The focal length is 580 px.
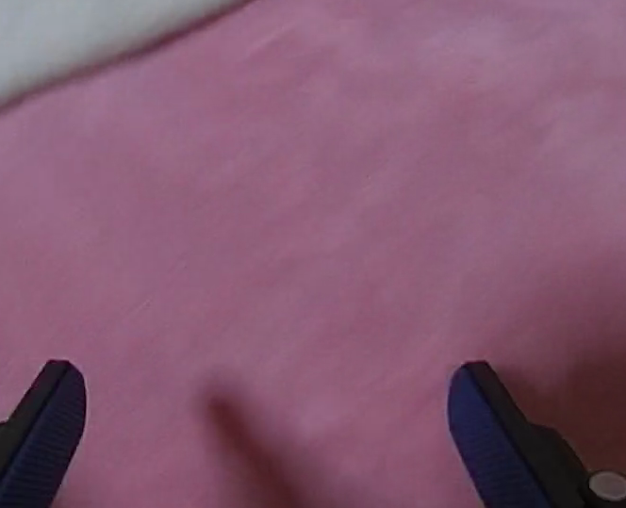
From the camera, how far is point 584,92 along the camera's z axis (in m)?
0.149

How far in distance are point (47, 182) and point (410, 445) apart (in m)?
0.154

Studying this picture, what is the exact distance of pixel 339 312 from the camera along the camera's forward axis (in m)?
0.164

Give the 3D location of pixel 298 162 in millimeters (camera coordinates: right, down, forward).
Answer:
(-4, -27, 170)

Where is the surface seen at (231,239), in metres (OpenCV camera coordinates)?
(-0.025, -0.004, 0.175)

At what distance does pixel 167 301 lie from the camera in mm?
179

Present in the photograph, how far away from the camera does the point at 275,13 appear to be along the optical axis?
0.174m

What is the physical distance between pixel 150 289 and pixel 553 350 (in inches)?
4.88

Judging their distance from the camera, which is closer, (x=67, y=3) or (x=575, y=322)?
(x=575, y=322)

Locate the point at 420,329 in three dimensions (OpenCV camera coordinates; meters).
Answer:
(0.030, 0.021, 0.157)

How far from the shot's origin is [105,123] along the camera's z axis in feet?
0.623

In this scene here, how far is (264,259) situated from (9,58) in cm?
13.7

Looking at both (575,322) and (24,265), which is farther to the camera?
(24,265)

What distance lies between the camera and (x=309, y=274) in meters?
0.167

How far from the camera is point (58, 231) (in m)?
0.193

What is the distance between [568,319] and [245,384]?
0.095 m

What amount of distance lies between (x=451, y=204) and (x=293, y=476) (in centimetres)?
9.2

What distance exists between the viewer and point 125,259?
0.185 m

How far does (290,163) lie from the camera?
17.1cm

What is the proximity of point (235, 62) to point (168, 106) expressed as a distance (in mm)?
27
